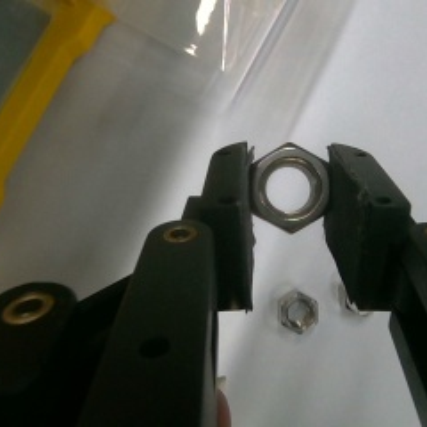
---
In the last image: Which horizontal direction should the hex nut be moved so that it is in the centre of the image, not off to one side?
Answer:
Left.
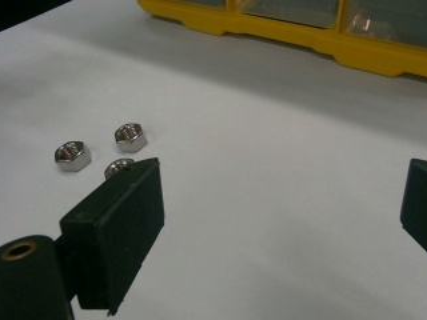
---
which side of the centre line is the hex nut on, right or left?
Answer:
Left.
